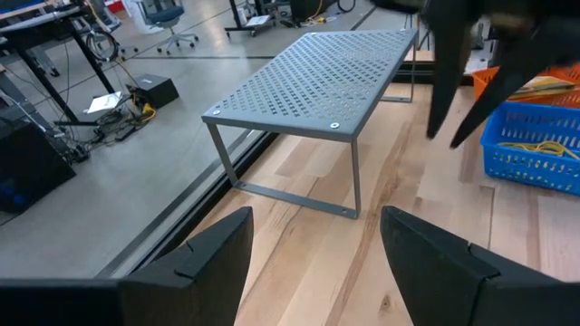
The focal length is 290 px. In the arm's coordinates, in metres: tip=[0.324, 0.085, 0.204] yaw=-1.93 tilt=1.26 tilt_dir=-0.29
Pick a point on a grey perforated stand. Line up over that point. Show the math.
Grey perforated stand: at (311, 96)
Going straight down, the gripper lands: below the image
Gap right in the image ≈ -0.003 m
Gap up in the image ≈ 0.276 m
Image right, in the arm's axes = (cos(yaw), sin(yaw)) = (cos(-1.93), sin(-1.93)) = (-0.352, -0.936)
Image up, in the arm's axes = (-sin(yaw), cos(yaw)) = (0.936, -0.352)
Move = gap right × image right + gap up × image up = -0.003 × (-0.352, -0.936) + 0.276 × (0.936, -0.352) = (0.259, -0.094) m
Target = tip + move = (0.324, 0.085) + (0.259, -0.094) = (0.583, -0.009) m
Distance to move = √(0.259² + (-0.094)²) = 0.276 m
Lined up to begin with (within 0.02 m)? 0.276 ≥ 0.02, so no
